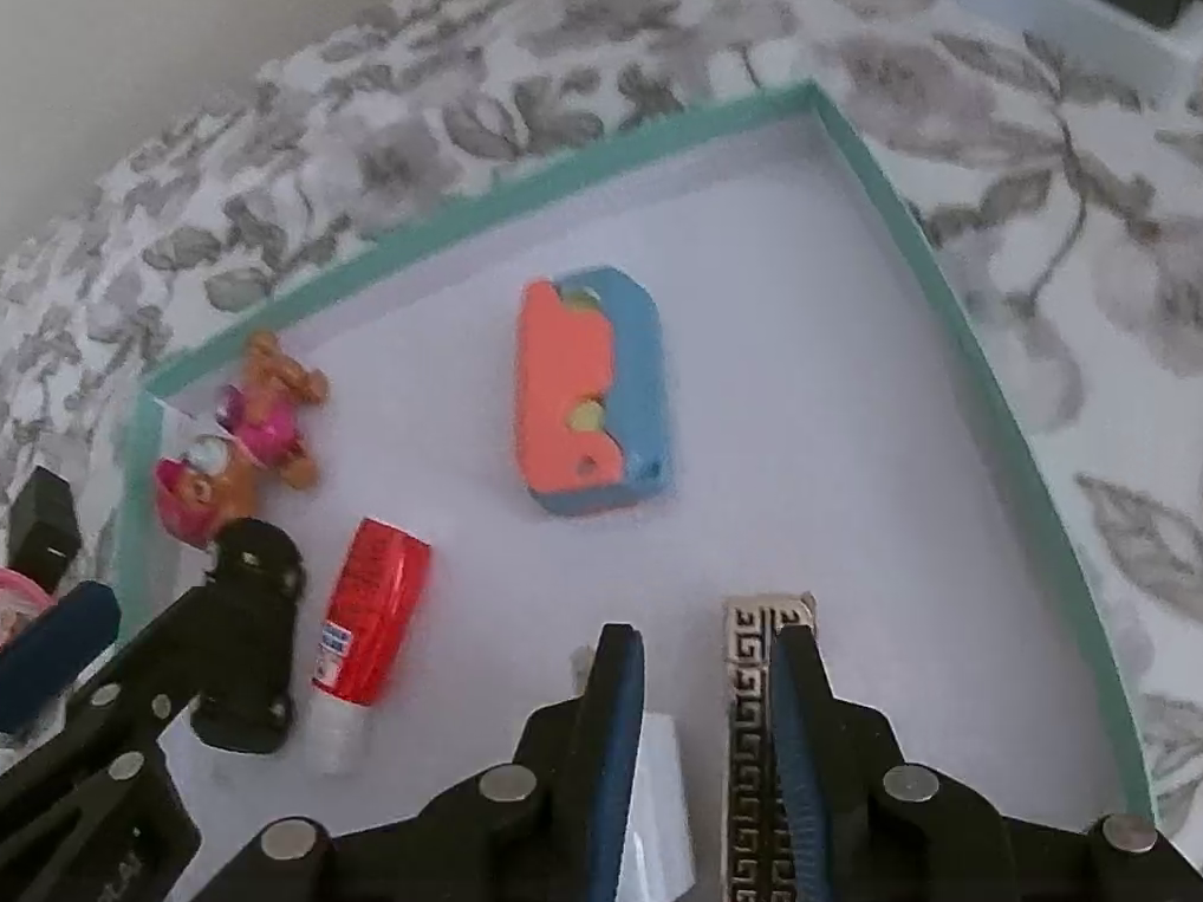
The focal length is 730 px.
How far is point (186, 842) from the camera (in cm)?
8.6
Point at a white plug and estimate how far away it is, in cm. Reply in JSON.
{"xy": [659, 817], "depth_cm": 13.4}
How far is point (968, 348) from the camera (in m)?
0.169
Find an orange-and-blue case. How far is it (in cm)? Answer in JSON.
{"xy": [595, 391], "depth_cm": 19.0}
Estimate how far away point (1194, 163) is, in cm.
20.1
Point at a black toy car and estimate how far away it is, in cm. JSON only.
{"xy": [262, 637], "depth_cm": 19.3}
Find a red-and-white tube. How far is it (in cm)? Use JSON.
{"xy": [364, 628], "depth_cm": 18.0}
